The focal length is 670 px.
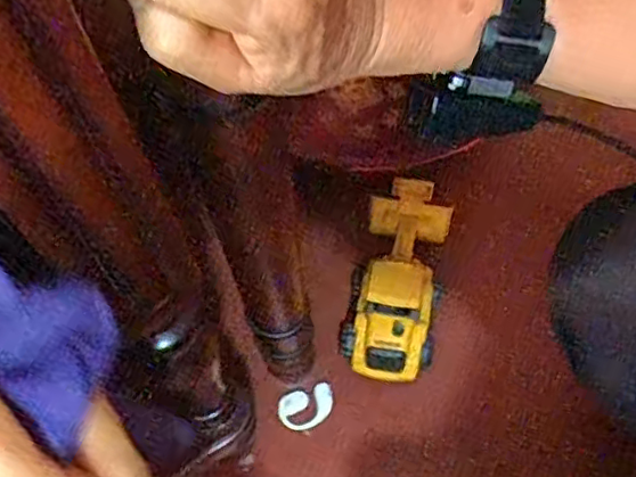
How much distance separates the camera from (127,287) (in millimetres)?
625

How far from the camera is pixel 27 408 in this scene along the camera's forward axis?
0.683 ft

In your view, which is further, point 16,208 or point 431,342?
point 431,342

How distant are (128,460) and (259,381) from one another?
43.6 cm

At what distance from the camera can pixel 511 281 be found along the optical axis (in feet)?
2.444

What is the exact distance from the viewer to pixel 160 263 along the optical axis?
0.633m

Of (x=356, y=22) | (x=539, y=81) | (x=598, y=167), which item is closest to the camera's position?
(x=356, y=22)

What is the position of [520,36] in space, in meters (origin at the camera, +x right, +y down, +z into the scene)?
(0.095, -0.092, 0.320)

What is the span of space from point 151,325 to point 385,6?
413 mm

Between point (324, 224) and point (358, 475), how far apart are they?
0.262 m

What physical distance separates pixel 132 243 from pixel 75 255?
0.048 metres

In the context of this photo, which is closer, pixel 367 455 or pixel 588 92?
pixel 588 92

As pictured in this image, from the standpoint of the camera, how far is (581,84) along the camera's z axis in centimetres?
34.4

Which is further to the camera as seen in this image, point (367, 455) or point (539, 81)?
point (367, 455)

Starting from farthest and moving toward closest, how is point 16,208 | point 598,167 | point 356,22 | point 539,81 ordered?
1. point 598,167
2. point 16,208
3. point 539,81
4. point 356,22

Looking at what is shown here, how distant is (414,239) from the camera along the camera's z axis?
0.727 metres

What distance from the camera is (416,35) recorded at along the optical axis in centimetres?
31.2

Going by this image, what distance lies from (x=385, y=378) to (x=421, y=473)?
0.333 feet

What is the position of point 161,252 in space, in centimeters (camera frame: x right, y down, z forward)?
(-14.0, 1.6, 63.0)

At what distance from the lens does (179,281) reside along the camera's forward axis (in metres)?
0.641

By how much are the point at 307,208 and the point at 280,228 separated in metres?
0.035

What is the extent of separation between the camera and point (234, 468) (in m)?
0.640

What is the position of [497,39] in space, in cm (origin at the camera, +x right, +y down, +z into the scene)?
(8.4, -9.1, 32.1)
